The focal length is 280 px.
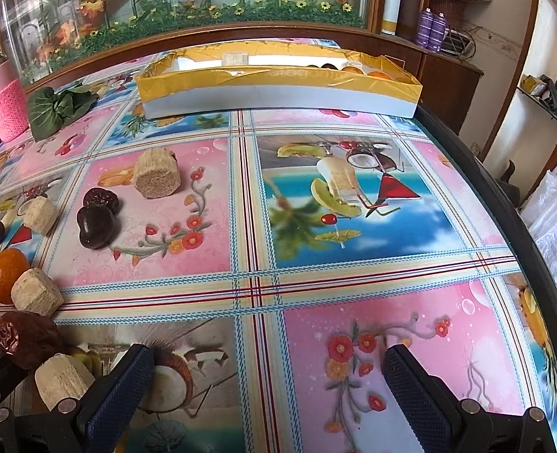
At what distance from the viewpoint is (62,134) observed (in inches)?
10.37

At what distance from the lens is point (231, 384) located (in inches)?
3.90

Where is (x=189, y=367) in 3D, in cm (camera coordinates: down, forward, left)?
(6.0, 10.3, 3.8)

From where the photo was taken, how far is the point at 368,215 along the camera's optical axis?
0.166 meters

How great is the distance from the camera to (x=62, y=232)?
153 mm

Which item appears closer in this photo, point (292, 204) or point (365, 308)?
point (365, 308)

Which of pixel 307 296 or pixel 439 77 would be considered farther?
pixel 439 77

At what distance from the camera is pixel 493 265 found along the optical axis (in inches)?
5.65

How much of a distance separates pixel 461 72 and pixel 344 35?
2.024ft

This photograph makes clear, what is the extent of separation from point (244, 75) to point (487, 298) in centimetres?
25.5

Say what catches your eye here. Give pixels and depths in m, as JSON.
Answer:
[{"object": "yellow-rimmed box", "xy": [272, 91], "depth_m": 0.244}]

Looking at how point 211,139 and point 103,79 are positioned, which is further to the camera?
point 103,79

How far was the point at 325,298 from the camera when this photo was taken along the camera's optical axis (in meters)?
0.127

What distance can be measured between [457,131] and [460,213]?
5.069 feet

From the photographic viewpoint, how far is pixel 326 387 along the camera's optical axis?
0.325 ft

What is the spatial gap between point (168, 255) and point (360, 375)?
0.376 ft

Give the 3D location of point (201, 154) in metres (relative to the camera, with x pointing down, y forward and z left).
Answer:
(-0.057, 0.205, 0.059)

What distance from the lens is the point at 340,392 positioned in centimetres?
9.7
